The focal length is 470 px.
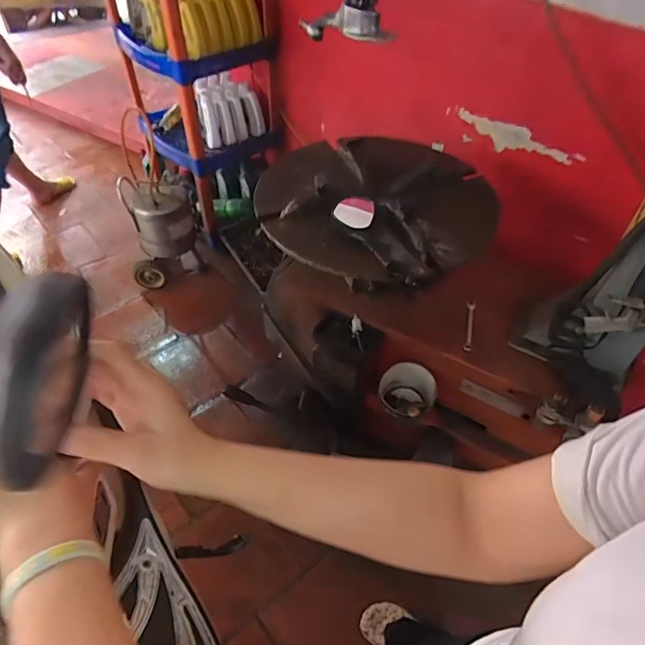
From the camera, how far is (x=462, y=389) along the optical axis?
3.458ft

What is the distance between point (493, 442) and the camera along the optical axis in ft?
3.563

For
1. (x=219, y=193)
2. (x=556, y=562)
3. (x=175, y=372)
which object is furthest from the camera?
(x=219, y=193)

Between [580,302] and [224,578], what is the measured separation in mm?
1003

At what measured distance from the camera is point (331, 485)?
36.4 cm

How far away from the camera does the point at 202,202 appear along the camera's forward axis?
6.788 feet

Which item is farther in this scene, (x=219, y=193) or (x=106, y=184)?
(x=106, y=184)

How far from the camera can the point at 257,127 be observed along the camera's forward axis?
6.867ft

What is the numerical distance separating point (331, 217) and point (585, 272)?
2.529 ft

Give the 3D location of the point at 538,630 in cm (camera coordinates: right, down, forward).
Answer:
(12.9, 18.4, 28.4)

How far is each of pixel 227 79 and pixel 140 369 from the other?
1993 millimetres

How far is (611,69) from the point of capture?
997mm

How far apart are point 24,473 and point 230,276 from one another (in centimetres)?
189.3

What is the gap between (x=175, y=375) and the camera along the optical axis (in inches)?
65.60

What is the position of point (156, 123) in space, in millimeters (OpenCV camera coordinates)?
(-750, -901, 2140)

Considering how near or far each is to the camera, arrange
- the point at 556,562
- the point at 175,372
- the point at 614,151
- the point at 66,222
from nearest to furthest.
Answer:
the point at 556,562, the point at 614,151, the point at 175,372, the point at 66,222

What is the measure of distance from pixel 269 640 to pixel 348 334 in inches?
29.43

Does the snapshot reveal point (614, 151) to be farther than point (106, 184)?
No

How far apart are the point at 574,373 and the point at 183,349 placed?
4.127 ft

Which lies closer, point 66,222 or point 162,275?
point 162,275

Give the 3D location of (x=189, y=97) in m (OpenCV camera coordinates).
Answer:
(-0.496, -0.842, 1.772)

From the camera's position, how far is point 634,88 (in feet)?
3.317

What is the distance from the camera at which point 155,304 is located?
6.495 ft
